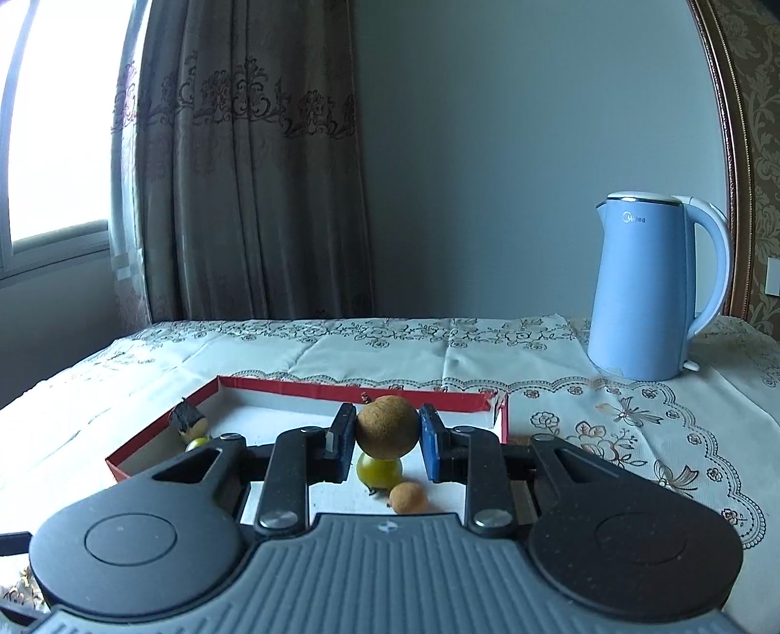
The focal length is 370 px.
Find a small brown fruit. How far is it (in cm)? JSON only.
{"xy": [388, 423], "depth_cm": 12.4}
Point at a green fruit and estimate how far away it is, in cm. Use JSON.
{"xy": [378, 474], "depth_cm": 25.1}
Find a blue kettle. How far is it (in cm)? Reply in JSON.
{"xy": [643, 324], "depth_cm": 36.6}
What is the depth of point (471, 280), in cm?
120.2
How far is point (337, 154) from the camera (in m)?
1.244
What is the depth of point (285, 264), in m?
1.068
